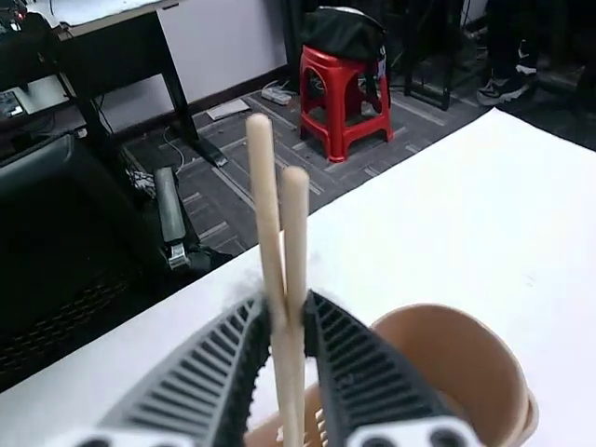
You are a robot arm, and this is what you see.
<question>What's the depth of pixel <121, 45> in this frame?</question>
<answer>Roughly 138.2 cm from the viewpoint.</answer>
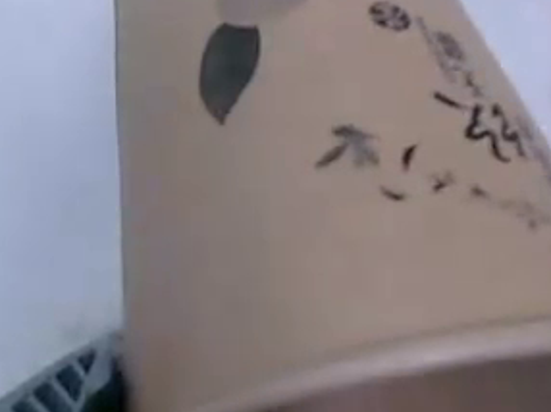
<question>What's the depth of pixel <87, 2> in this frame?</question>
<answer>Roughly 18.4 cm from the viewpoint.</answer>
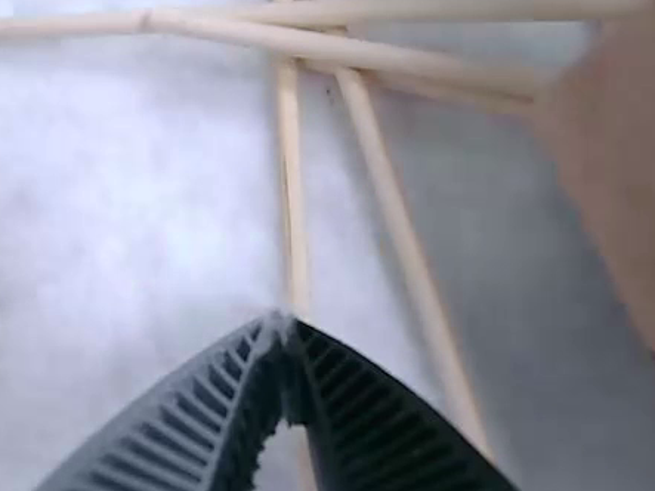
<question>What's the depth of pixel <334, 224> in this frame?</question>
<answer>Roughly 13.2 cm from the viewpoint.</answer>
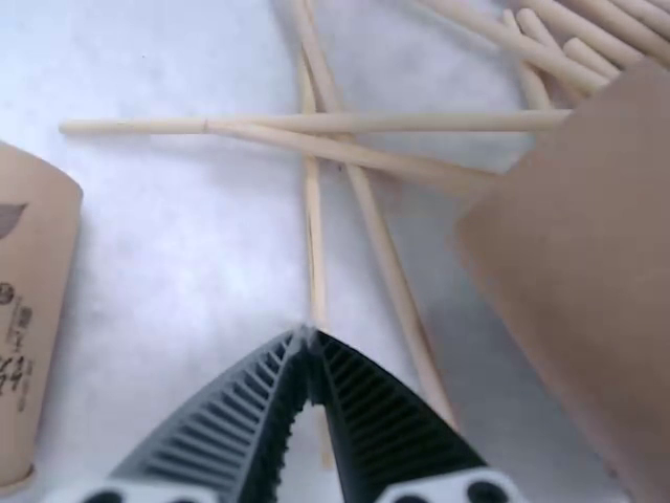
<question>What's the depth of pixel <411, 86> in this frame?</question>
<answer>Roughly 14.0 cm from the viewpoint.</answer>
